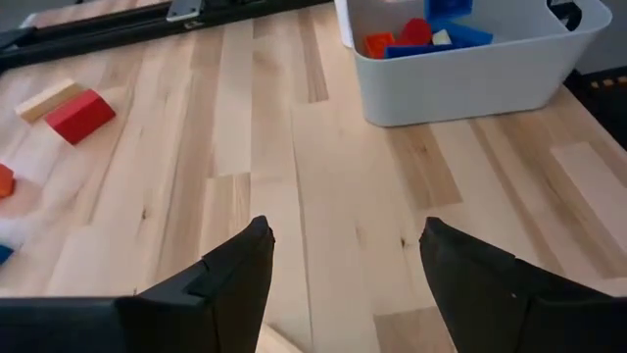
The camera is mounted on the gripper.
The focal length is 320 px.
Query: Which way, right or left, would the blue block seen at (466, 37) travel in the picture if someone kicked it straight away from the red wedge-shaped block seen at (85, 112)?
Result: right
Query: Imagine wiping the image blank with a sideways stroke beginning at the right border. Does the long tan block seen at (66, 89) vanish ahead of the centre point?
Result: no
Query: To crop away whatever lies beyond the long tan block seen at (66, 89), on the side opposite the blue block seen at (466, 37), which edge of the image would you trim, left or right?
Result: left
